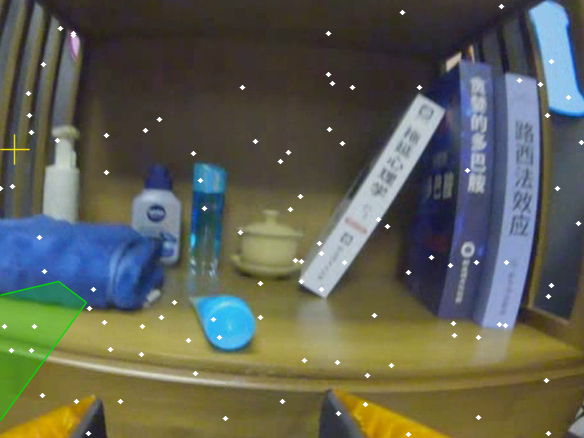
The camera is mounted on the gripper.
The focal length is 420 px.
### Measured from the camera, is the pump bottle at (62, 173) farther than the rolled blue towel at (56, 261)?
Yes

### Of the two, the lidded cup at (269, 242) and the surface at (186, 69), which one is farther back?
surface at (186, 69)

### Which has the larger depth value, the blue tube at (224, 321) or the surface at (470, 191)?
surface at (470, 191)

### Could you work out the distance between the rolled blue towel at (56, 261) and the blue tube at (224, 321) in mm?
144

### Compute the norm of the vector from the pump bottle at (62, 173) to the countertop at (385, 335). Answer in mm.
419

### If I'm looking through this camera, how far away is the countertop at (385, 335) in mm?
312

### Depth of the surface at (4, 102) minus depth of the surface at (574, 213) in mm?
-345

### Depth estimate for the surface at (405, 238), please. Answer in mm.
595

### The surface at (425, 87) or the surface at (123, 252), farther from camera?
surface at (425, 87)

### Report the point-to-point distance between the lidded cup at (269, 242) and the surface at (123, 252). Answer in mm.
203

